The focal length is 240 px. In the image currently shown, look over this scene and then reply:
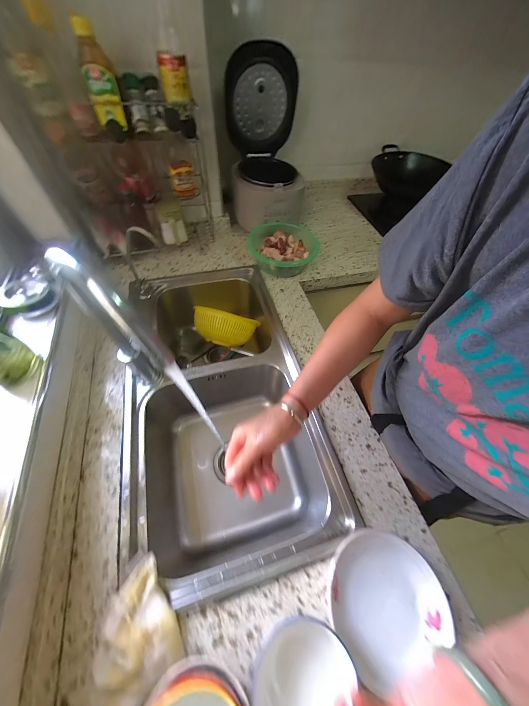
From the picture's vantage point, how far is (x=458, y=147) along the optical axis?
111.0 cm

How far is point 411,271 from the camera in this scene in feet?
0.836

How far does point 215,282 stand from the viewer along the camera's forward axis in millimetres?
764

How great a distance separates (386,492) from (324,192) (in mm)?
1205

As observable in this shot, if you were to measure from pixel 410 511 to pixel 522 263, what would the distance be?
1.472 ft

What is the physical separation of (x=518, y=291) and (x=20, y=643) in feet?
2.081

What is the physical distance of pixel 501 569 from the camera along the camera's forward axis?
0.577 meters

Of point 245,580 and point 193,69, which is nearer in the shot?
point 245,580

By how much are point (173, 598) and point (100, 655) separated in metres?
0.094

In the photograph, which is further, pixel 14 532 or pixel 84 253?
pixel 84 253

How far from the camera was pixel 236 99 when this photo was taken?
0.713 meters

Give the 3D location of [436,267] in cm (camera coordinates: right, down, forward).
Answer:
(16.2, -8.0, 22.4)

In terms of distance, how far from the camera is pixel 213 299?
85.9cm

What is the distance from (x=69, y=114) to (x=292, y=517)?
39.44 inches

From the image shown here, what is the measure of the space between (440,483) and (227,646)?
0.391 metres

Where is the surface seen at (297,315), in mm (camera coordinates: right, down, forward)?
(94, -108, 682)

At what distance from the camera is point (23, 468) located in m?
0.365

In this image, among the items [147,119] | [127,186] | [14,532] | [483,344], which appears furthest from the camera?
[127,186]

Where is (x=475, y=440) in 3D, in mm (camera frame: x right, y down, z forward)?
(219, 91, 247)

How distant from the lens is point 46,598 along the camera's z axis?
321 millimetres

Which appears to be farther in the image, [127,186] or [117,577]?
[127,186]

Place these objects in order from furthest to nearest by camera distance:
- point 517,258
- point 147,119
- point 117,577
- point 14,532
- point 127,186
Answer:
point 127,186
point 147,119
point 117,577
point 14,532
point 517,258

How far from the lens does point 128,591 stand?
34.1 cm
